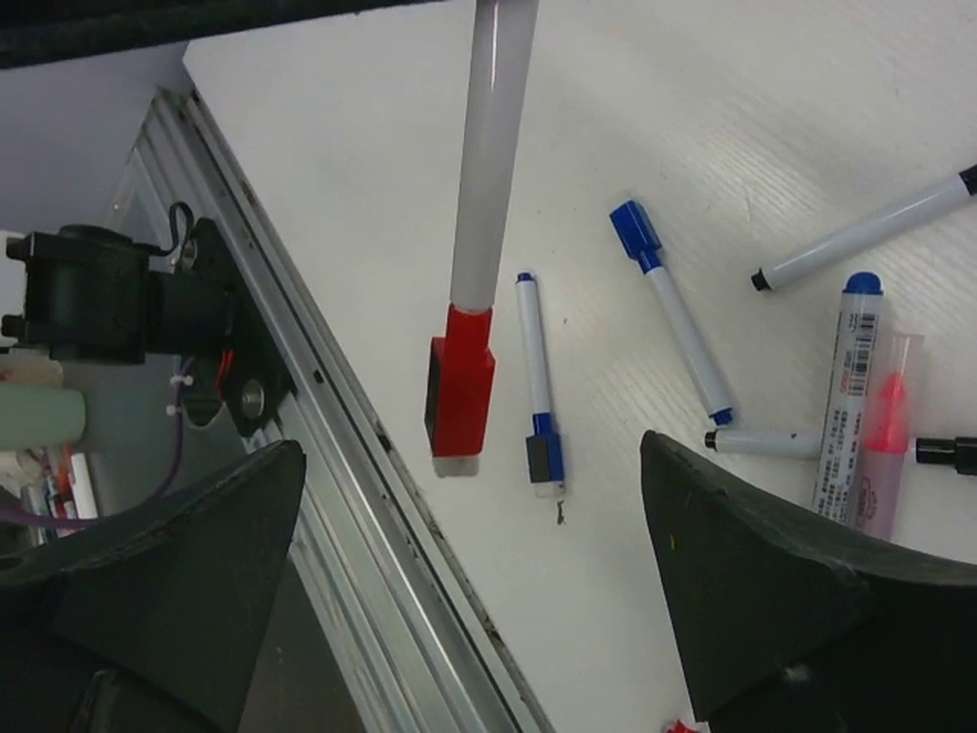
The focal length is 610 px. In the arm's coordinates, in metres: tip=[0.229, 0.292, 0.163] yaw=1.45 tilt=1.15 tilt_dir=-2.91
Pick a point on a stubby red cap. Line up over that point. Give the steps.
Stubby red cap: pixel (463, 362)
Going straight down, the gripper lands at: (470, 448)
Offset right in the image ~ 0.013 m
Offset up in the image ~ 0.018 m
Image right, in the arm's axes = (cos(yaw), sin(yaw)) = (cos(1.45), sin(1.45)) = (0.121, 0.993)
Image up, in the arm's axes = (-sin(yaw), cos(yaw)) = (-0.993, 0.121)
Move = offset right * image right + offset up * image up = 0.013 * (0.121, 0.993) + 0.018 * (-0.993, 0.121) = (-0.016, 0.015) m
Goal = tip + move = (0.229, 0.292) + (-0.016, 0.015) = (0.213, 0.307) m
Distance to move = sqrt((-0.016)**2 + 0.015**2) = 0.022 m
Lined up before the move (within 0.02 m)? 0.022 >= 0.02, so no
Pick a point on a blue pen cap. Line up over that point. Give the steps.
Blue pen cap: pixel (632, 225)
Going straight down, the gripper lands at: (470, 448)
Offset right in the image ~ -0.009 m (measured parallel to the ground, though from here the point appears right of the landing spot)
Offset up in the image ~ 0.098 m
Image right, in the arm's axes = (cos(yaw), sin(yaw)) = (cos(1.45), sin(1.45)) = (0.121, 0.993)
Image up, in the arm's axes = (-sin(yaw), cos(yaw)) = (-0.993, 0.121)
Move = offset right * image right + offset up * image up = -0.009 * (0.121, 0.993) + 0.098 * (-0.993, 0.121) = (-0.098, 0.003) m
Goal = tip + move = (0.229, 0.292) + (-0.098, 0.003) = (0.131, 0.295) m
Distance to move = sqrt((-0.098)**2 + 0.003**2) = 0.098 m
Lined up before the move (within 0.02 m)? 0.098 >= 0.02, so no
